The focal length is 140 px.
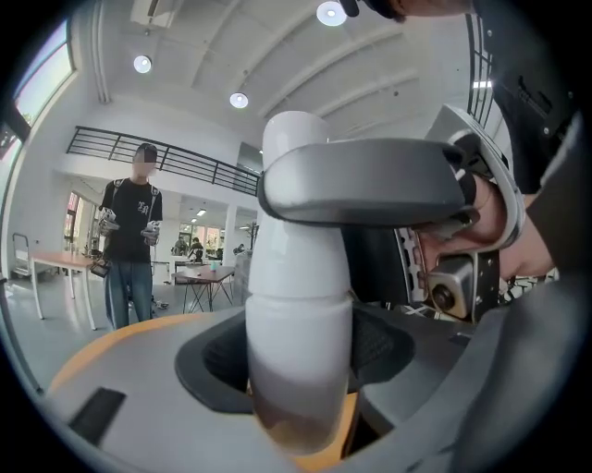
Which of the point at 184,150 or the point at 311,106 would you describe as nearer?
the point at 184,150

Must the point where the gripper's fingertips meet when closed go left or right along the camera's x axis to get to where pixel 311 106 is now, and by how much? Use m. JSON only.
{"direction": "right", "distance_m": 0.741}

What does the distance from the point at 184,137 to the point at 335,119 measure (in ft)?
22.490

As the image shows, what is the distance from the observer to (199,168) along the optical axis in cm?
451.5

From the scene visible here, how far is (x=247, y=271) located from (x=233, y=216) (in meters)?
4.211

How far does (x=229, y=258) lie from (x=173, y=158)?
14.577 ft

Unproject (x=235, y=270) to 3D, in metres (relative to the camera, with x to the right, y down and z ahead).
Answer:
(-0.931, 0.587, 2.035)

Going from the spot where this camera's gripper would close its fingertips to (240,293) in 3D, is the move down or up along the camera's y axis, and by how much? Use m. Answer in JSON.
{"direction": "down", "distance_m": 0.829}

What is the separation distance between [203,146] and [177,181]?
6.213ft

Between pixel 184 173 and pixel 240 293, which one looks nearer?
pixel 240 293

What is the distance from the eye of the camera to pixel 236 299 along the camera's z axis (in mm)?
1893

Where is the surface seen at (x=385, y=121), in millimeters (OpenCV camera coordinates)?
(4503, -5586, 5141)

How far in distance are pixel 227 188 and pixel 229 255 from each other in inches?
106.67

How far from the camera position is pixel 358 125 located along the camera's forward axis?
576.3cm

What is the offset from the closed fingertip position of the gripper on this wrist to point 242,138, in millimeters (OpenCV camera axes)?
(-2507, -4581, 5572)

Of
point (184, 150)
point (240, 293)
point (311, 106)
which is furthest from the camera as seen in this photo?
point (311, 106)

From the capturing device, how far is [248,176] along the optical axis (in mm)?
6195

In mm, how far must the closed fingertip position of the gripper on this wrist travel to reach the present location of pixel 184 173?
6164

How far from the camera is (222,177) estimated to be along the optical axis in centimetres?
524.7

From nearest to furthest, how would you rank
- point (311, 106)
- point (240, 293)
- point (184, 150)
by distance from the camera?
1. point (240, 293)
2. point (184, 150)
3. point (311, 106)

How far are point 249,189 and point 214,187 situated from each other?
173.1cm

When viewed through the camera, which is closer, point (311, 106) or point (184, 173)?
point (184, 173)

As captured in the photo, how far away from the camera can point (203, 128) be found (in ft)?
14.578

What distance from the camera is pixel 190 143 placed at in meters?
4.125

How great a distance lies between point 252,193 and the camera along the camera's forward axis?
6.307 m

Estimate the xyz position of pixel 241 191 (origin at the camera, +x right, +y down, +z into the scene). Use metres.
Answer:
(-2.361, -1.821, 5.823)

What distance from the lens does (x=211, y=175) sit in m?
4.844
